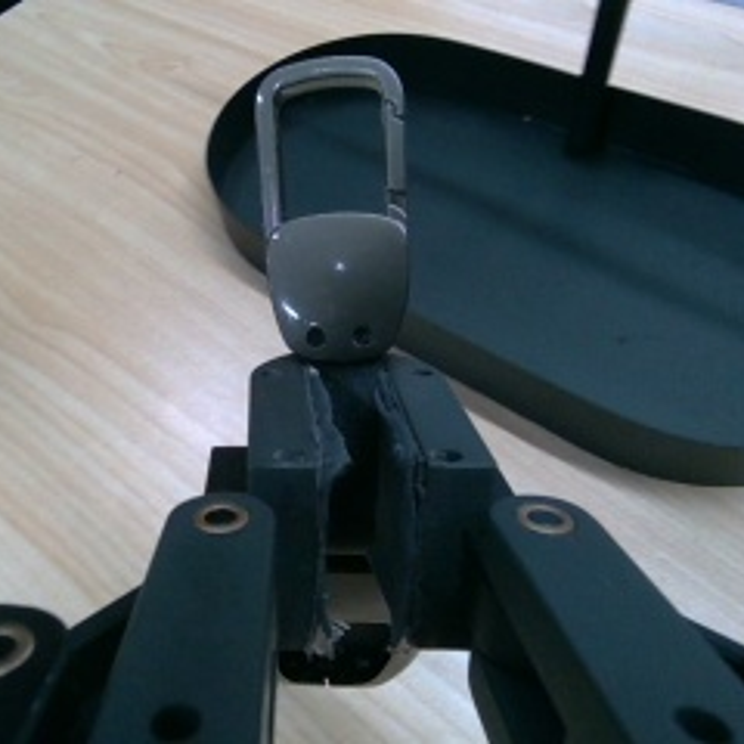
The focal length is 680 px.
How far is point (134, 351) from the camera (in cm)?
29.3
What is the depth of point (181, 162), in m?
0.358
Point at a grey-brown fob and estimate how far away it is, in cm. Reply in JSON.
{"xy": [339, 292], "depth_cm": 7.9}
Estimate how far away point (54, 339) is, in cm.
30.3
